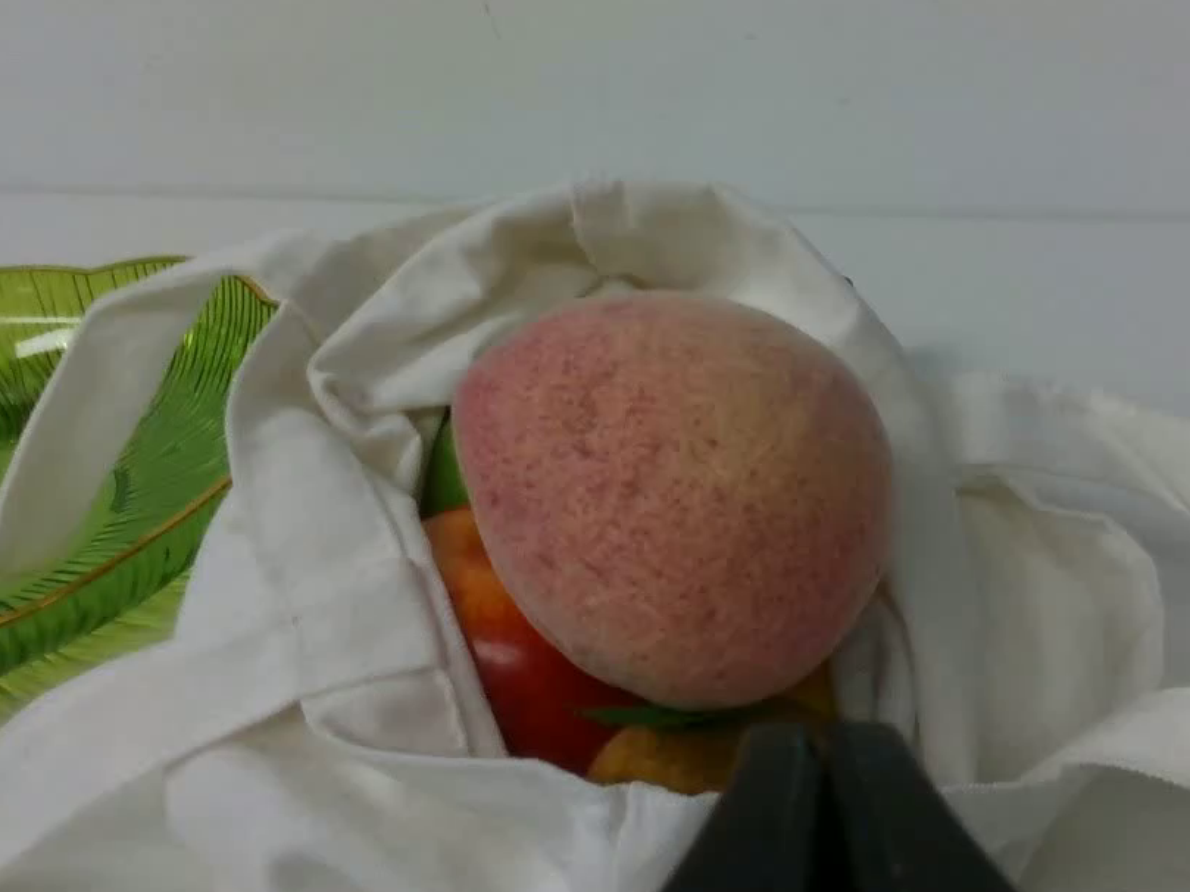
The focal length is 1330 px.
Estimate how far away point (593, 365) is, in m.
0.23
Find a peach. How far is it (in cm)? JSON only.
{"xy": [671, 496], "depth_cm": 22.2}
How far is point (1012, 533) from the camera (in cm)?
33.6
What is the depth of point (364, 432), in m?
0.33
